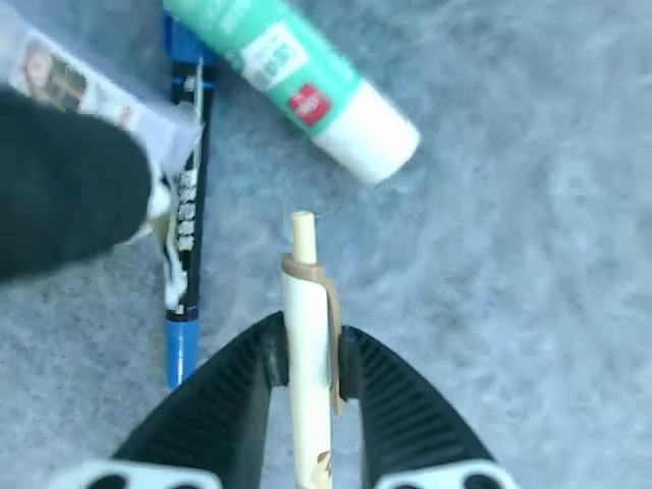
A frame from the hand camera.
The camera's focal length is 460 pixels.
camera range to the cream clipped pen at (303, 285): 11.7 centimetres
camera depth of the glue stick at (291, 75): 10.8 centimetres
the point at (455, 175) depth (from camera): 14.0 centimetres
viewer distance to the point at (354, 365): 11.3 centimetres
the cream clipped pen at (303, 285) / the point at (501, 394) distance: 9.2 centimetres
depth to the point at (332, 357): 12.5 centimetres
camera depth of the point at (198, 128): 12.1 centimetres
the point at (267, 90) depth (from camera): 11.2 centimetres
